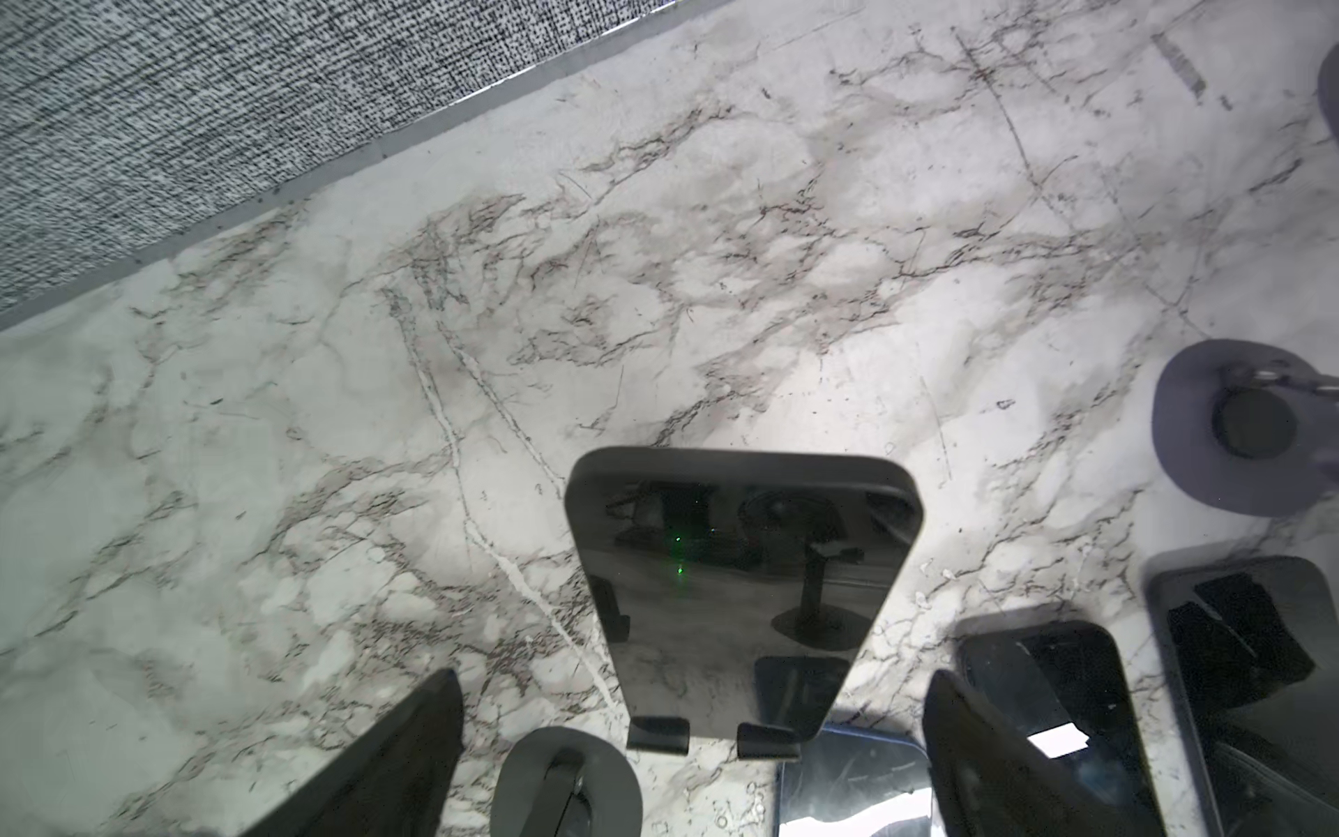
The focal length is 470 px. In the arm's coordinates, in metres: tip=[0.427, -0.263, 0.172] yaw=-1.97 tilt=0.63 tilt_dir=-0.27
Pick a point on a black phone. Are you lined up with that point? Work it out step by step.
Black phone: pixel (739, 572)
Where the gripper would land if it went straight down: (693, 649)
Gap right in the picture ≈ 0.011 m
Gap up in the picture ≈ 0.022 m
Picture right, in the arm's axes = (cos(yaw), sin(yaw)) = (cos(-1.97), sin(-1.97)) = (-0.389, -0.921)
Picture up, in the arm's axes = (-sin(yaw), cos(yaw)) = (0.921, -0.389)
Move = gap right × picture right + gap up × picture up = 0.011 × (-0.389, -0.921) + 0.022 × (0.921, -0.389) = (0.016, -0.019) m
New position = tip + move = (0.427, -0.263) + (0.016, -0.019) = (0.443, -0.282) m
Distance to move = √(0.016² + (-0.019)²) = 0.025 m
Lined up (within 0.02 m)? 0.025 ≥ 0.02, so no
